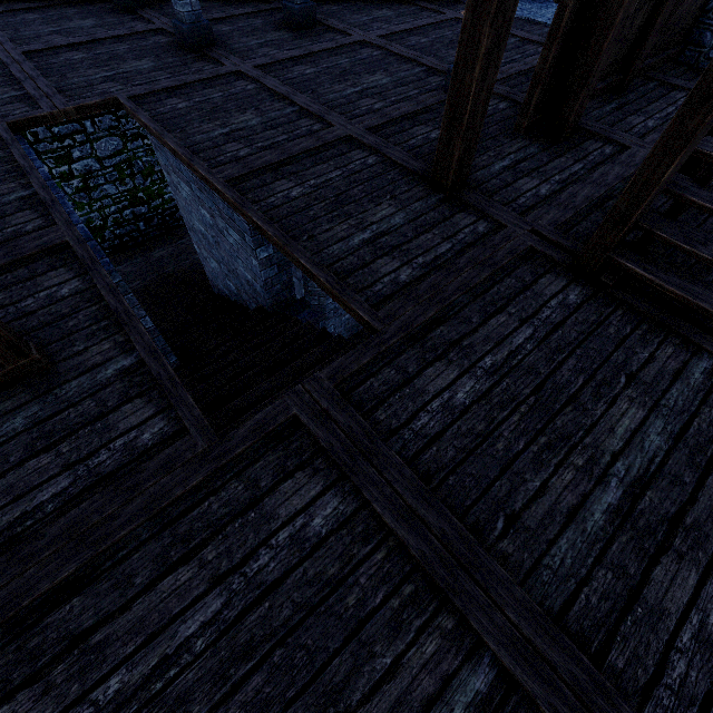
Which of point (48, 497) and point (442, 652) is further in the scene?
point (48, 497)

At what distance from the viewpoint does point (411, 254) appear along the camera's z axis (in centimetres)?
364

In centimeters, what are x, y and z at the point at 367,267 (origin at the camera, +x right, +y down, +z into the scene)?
(10, -87, 351)

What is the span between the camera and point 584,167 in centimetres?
473

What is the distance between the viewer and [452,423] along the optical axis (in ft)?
8.56

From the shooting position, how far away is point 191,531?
215 centimetres

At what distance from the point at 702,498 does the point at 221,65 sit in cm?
881

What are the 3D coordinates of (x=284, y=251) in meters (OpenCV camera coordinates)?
(-0.74, -1.09, 3.69)

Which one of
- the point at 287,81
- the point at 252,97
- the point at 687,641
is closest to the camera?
the point at 687,641

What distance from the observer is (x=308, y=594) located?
6.53 ft

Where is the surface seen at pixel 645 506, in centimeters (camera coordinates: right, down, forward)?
(187, 97, 230)

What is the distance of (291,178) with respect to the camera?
14.4ft

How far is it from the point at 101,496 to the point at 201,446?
624mm

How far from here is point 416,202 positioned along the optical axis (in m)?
4.17

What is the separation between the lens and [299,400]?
2633 millimetres

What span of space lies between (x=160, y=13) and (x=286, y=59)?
415 centimetres

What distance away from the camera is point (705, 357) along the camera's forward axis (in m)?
3.00

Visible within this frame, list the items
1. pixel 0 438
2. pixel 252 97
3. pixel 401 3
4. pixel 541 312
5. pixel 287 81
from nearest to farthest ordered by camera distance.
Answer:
pixel 0 438
pixel 541 312
pixel 252 97
pixel 287 81
pixel 401 3

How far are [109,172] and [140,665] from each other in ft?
48.6

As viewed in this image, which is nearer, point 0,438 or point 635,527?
point 635,527

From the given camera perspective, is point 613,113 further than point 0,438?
Yes

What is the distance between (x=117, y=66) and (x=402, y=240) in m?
6.59

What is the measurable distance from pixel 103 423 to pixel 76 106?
18.3ft
